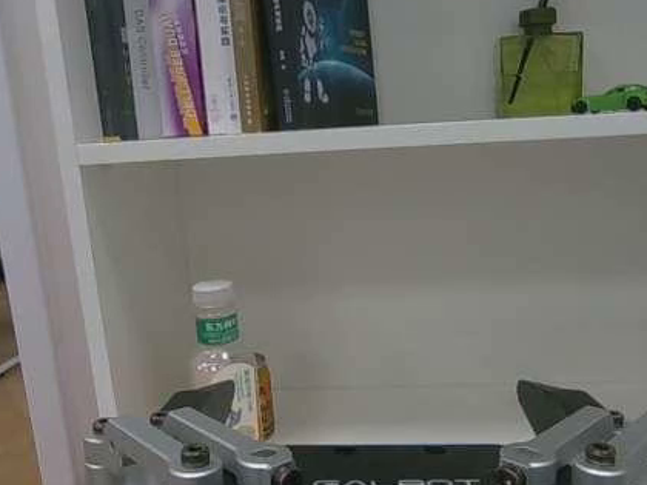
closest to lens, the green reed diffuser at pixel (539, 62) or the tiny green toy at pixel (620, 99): the tiny green toy
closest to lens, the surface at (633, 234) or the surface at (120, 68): the surface at (120, 68)
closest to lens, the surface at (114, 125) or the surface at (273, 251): the surface at (114, 125)
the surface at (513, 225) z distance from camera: 708 mm
